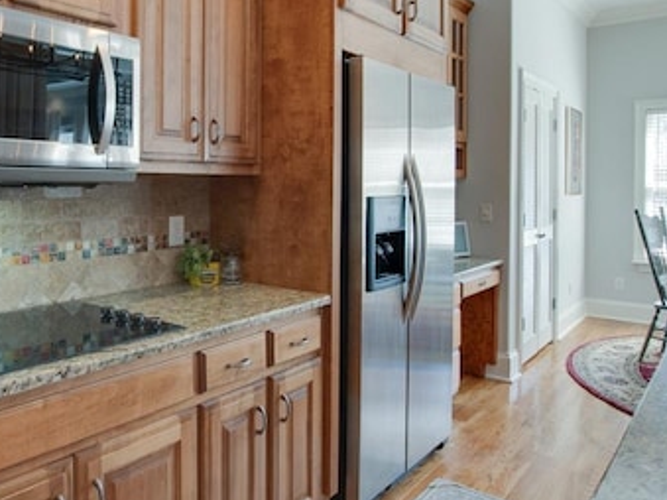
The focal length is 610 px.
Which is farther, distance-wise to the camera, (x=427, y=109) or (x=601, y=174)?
(x=601, y=174)

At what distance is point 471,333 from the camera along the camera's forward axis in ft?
14.9

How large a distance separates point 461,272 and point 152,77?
2446 mm

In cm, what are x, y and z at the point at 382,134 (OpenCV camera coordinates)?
(19, -47, 247)

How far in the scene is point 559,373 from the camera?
473cm

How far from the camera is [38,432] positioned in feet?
4.43

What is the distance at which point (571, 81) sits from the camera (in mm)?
5981

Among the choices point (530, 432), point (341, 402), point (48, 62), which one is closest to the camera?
point (48, 62)

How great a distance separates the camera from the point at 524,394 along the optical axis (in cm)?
423

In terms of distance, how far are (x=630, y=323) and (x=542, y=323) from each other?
64.0 inches

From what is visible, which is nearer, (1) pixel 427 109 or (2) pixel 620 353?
(1) pixel 427 109

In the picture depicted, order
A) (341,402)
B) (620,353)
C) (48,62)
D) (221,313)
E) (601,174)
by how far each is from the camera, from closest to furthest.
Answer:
(48,62) < (221,313) < (341,402) < (620,353) < (601,174)

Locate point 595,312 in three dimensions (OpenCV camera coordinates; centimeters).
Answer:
(255, 59, 665)

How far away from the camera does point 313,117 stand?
2.30 meters

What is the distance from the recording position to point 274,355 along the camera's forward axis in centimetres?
210

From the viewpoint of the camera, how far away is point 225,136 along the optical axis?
2253 mm

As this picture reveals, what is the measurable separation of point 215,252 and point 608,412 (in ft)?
8.93

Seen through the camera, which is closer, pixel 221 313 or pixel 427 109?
pixel 221 313

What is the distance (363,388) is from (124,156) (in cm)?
132

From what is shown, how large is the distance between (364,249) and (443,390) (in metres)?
1.04

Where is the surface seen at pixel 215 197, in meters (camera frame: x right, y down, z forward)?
(-0.53, -0.23, 2.62)

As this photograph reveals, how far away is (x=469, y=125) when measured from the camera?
4521 millimetres

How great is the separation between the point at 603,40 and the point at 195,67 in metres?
5.55
